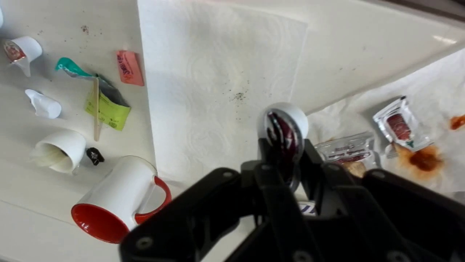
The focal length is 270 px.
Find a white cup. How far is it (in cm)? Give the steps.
Position in the image: (72, 146)
Edges: (50, 135), (78, 164)
Size in the image = √((78 - 50)² + (164 - 135)²) = 40 px
Physical size ≈ 6.0 cm
Distance from the camera = focal length × physical size / size in the image = 270 × 6.0 / 40 = 40.5 cm
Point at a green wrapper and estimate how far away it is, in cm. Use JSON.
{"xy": [112, 108], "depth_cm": 37.2}
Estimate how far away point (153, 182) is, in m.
0.46
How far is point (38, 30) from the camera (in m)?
0.34
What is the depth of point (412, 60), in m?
0.26
